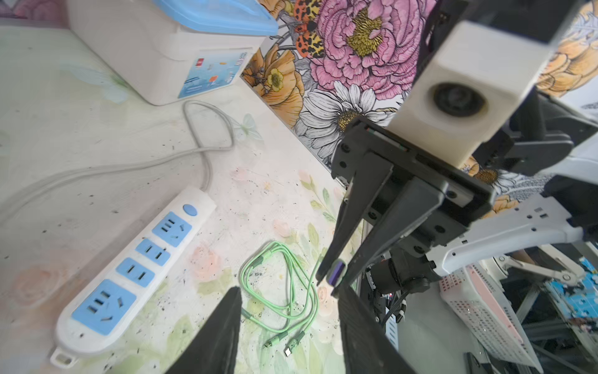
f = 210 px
Q: Is point (x=355, y=27) nearer the camera than point (x=467, y=325) is?
A: yes
Q: Could you check which is nearer to the camera, point (x=328, y=44) or point (x=49, y=349)?
A: point (x=49, y=349)
Q: closest to cam between point (x=498, y=234) and point (x=139, y=208)?
A: point (x=139, y=208)
Q: Between point (x=139, y=208) and point (x=185, y=252), what's the distance (metres)? Just the number.
A: 0.083
Q: Could you tell me how far apart point (x=498, y=234) and point (x=328, y=44) really are (metres)? Just the number.
A: 0.559
